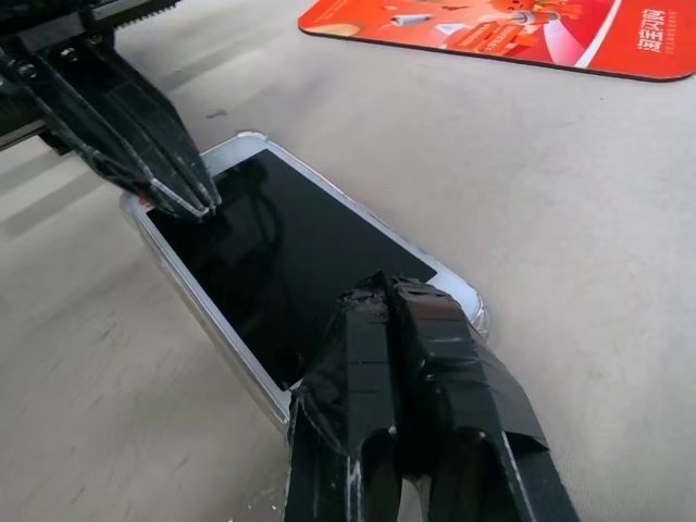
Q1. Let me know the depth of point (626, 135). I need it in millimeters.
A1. 140 millimeters

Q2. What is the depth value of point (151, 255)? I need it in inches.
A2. 5.2 inches

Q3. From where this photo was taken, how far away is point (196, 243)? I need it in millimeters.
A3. 126 millimeters

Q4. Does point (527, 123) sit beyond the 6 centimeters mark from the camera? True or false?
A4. true

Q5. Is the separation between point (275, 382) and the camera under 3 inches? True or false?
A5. false

